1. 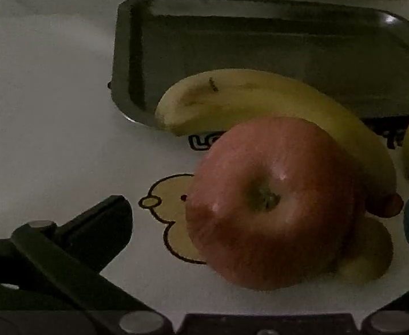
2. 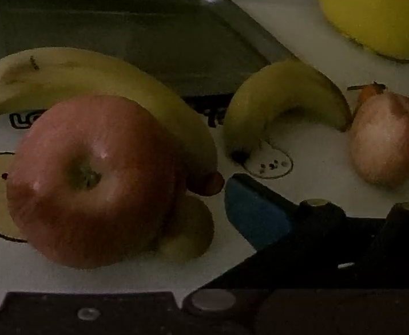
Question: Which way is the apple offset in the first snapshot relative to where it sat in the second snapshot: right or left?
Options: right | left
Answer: right

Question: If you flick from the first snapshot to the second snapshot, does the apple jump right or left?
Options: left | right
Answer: left

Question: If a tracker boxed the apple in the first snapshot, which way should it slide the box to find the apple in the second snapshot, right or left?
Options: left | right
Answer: left

